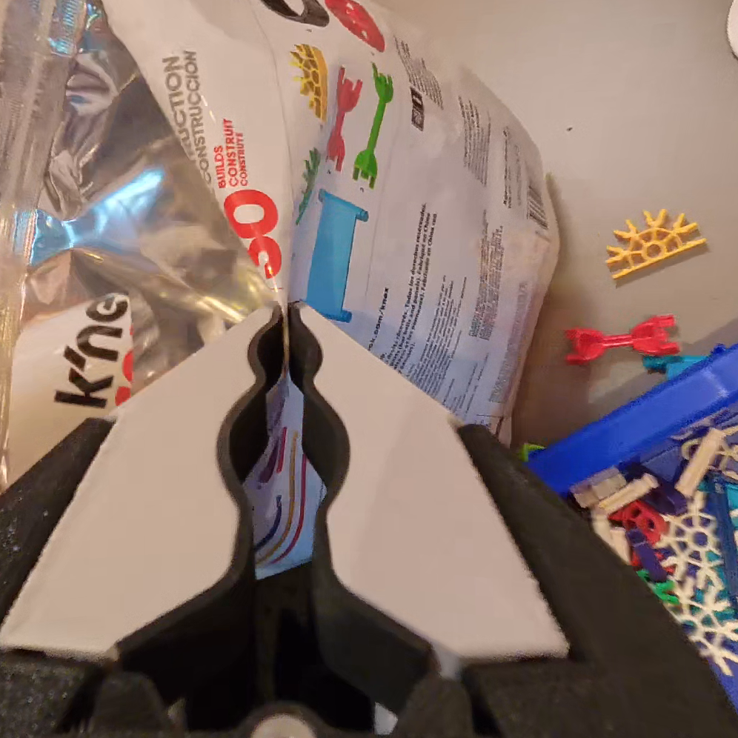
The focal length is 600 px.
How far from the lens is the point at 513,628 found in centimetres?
6.9

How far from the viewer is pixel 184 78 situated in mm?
117

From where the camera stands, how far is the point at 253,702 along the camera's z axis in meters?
0.328

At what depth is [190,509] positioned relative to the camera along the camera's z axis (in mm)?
77

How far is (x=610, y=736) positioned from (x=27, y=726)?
2.16 inches

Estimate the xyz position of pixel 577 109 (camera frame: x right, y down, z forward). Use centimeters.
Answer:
(9.8, -12.6, 31.0)

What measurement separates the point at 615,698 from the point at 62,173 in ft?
0.446

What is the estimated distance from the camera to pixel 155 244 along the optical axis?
12.8 cm

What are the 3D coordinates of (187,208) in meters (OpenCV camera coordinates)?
(-0.041, -0.035, 0.128)

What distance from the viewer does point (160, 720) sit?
0.054m

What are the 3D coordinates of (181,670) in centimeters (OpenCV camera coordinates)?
(-2.2, 3.5, 6.7)

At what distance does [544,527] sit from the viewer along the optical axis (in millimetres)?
81

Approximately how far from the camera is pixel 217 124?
0.389 ft

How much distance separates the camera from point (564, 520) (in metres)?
0.083
